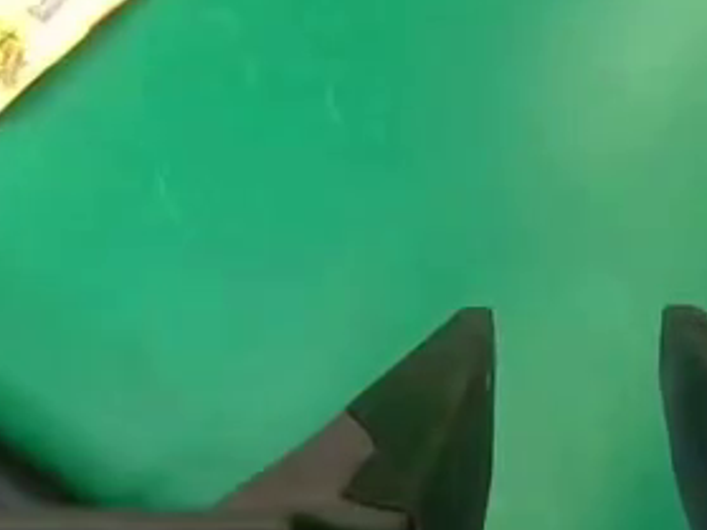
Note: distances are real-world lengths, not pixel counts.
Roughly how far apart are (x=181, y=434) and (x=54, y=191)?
0.088 meters

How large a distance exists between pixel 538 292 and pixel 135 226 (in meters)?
0.132

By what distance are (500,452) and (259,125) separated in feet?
0.438

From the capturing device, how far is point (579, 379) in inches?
10.60

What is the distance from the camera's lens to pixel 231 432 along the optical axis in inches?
11.27

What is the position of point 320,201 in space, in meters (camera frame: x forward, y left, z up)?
(0.272, 0.009, 0.021)

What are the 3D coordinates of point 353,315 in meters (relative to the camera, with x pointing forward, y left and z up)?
(0.276, -0.001, -0.016)

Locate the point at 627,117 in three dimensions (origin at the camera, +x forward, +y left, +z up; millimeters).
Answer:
(255, -89, 48)

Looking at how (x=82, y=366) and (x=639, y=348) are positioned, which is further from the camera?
(x=82, y=366)

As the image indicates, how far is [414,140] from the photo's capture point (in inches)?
10.45

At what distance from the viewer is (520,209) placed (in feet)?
0.867

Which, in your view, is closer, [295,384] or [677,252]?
[677,252]

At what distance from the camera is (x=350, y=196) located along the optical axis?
270 millimetres

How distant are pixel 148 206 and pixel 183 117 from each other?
0.031 metres

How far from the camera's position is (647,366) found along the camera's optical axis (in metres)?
0.266

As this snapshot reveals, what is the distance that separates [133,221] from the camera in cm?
28.0

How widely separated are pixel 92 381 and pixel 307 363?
0.228ft

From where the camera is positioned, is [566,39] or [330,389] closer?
[566,39]

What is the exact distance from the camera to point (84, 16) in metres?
0.270

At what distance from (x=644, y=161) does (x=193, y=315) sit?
155 mm

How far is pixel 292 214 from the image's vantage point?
0.274m
